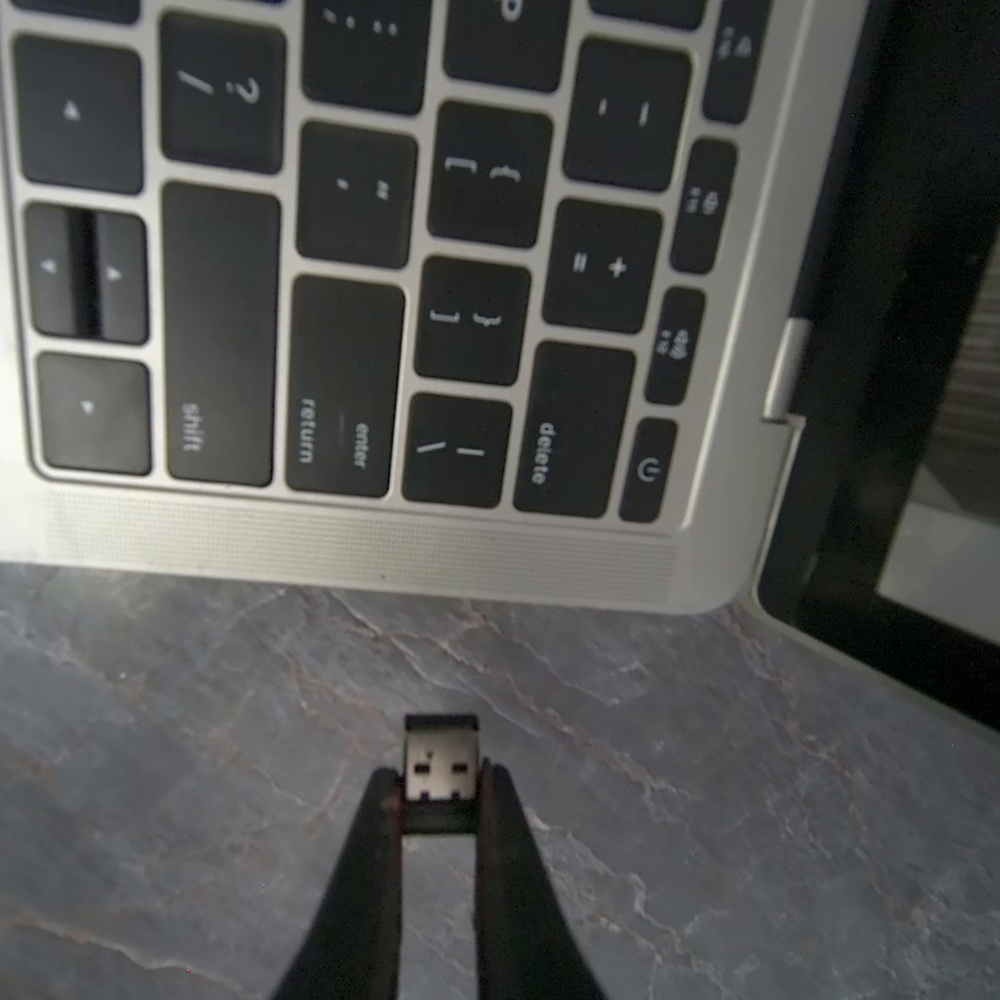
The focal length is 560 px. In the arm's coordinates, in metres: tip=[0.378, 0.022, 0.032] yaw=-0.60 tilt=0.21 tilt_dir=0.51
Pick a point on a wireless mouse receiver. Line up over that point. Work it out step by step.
Wireless mouse receiver: pixel (442, 766)
Going straight down, the gripper lands at: (431, 806)
Offset right in the image ≈ 0.001 m
Offset up in the image ≈ 0.011 m
Image right, in the arm's axes = (cos(yaw), sin(yaw)) = (cos(-0.60), sin(-0.60)) = (0.825, -0.565)
Image up, in the arm's axes = (-sin(yaw), cos(yaw)) = (0.565, 0.825)
Move = offset right × image right + offset up × image up = 0.001 × (0.825, -0.565) + 0.011 × (0.565, 0.825) = (0.007, 0.009) m
Goal = tip + move = (0.378, 0.022) + (0.007, 0.009) = (0.385, 0.031) m
Length of the move = √(0.007² + 0.009²) = 0.011 m
Already lined up (within 0.02 m)? 0.011 < 0.02, so yes
